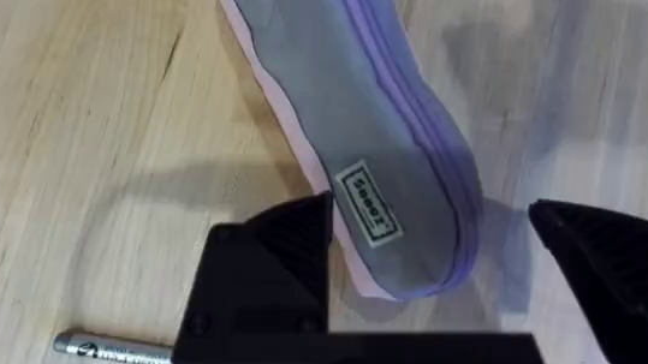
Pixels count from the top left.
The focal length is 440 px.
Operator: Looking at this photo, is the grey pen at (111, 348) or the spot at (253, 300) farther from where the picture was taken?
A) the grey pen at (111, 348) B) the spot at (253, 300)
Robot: A) the grey pen at (111, 348)
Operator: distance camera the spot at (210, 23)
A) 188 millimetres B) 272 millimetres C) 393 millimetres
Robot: B) 272 millimetres
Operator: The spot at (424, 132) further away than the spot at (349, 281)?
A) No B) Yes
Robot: A) No
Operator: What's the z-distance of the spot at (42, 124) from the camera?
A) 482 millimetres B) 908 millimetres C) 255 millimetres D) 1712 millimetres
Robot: C) 255 millimetres
